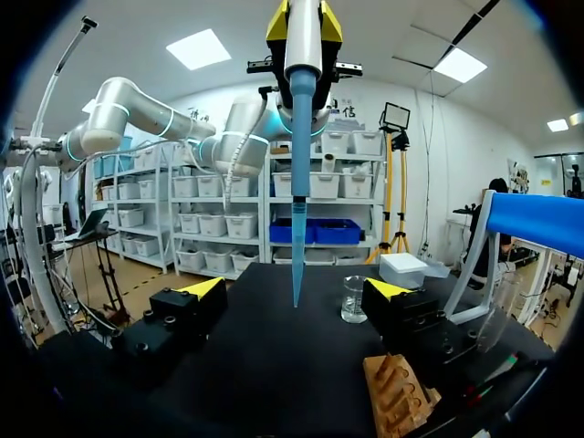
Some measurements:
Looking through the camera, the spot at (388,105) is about 1.3 m away.
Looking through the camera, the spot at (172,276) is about 1.9 m away.
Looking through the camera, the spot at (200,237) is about 1.9 m away.
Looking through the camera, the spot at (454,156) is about 2.0 m away.
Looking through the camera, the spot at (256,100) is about 0.3 m away.
